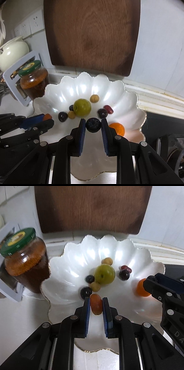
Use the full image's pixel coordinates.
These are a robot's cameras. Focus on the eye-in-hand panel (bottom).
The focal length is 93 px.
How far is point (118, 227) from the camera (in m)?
0.209
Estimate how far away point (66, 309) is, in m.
0.161
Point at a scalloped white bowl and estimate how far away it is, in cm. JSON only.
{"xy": [72, 252], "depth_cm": 22.2}
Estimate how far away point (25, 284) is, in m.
0.156
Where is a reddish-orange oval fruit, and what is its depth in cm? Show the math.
Position in the image: (96, 306)
Edges: (95, 293), (97, 315)
Span in the image = √((97 - 95)² + (315 - 293)²) = 22 px
Physical span ≈ 2.9 cm
Distance = focal length · physical span / span in the image = 93 · 2.9 / 22 = 12.3 cm
